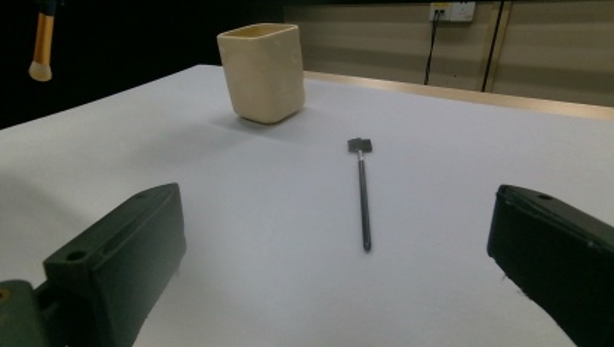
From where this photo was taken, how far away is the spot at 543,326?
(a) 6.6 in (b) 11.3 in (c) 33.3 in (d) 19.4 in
a
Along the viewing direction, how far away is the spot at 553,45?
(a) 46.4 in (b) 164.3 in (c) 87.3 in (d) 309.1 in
a
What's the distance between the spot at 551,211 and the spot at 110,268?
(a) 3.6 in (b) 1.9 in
a
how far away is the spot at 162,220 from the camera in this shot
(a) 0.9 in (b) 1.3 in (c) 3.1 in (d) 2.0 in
c
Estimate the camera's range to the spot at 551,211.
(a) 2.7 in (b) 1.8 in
a
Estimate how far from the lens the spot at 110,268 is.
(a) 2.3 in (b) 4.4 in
a
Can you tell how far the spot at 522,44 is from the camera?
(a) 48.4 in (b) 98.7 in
a
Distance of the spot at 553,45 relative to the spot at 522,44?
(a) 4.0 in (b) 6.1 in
a
